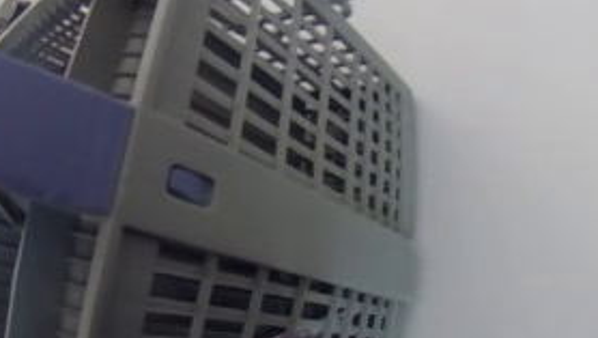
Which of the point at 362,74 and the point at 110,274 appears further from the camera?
the point at 362,74

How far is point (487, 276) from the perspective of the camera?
146 millimetres

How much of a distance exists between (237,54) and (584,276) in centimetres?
11.6

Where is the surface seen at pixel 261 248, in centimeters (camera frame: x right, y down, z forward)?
(-0.8, 1.6, 10.1)

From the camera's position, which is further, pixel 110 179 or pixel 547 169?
pixel 547 169

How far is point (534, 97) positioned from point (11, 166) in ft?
0.511

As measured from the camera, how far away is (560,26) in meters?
0.156

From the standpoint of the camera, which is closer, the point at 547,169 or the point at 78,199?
the point at 78,199

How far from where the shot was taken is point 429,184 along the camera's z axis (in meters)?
0.171

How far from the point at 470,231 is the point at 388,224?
2.9 cm

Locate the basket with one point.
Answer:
(250, 141)

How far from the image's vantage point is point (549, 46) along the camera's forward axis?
0.157 metres

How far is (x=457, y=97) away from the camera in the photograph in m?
0.174

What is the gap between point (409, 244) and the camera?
0.158 m

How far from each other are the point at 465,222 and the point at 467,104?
1.75 inches

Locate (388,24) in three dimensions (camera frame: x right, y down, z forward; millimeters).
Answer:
(39, -64, 207)

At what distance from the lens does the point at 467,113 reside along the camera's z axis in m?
0.170

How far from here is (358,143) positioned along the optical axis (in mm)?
145
